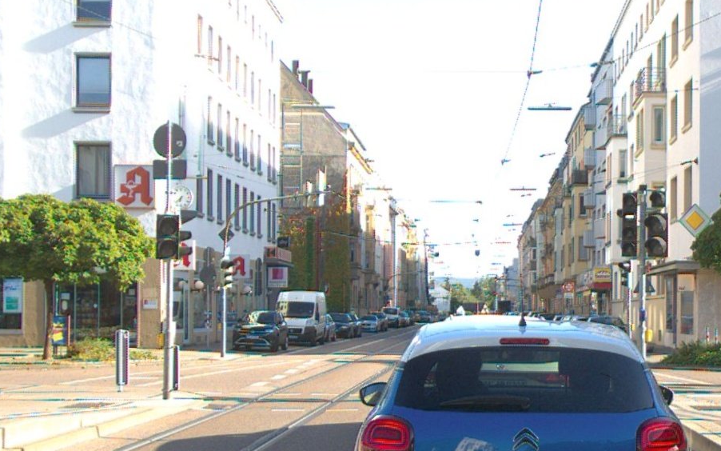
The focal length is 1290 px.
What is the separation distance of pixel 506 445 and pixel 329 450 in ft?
28.7

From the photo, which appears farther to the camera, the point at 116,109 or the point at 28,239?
the point at 116,109

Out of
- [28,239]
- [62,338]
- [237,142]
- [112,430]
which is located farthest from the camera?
[237,142]

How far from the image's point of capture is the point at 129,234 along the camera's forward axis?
4121cm

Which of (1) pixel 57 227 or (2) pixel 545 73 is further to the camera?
(1) pixel 57 227

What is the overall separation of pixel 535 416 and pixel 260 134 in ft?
214

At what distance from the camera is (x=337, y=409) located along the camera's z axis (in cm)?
2070

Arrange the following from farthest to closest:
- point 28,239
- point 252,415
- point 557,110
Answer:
point 557,110 → point 28,239 → point 252,415

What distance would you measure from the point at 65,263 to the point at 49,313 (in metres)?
10.5

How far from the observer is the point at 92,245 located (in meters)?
38.6

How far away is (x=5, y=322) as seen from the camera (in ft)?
165

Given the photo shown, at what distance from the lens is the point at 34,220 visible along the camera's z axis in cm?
4142

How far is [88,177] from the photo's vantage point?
50.2 metres

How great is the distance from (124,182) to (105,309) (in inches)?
410

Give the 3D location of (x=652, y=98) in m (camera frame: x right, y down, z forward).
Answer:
(12.84, -5.35, 56.16)

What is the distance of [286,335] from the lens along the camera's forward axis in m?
54.8

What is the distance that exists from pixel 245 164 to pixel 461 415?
6061cm

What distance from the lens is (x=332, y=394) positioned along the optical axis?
24650 millimetres

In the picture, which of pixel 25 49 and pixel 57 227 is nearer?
pixel 57 227

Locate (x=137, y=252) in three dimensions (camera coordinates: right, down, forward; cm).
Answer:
(-683, 83, 4121)

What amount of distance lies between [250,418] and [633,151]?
5395 centimetres

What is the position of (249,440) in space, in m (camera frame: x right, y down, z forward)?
(-1.33, 2.48, 15.79)

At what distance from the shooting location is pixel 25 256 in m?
39.7
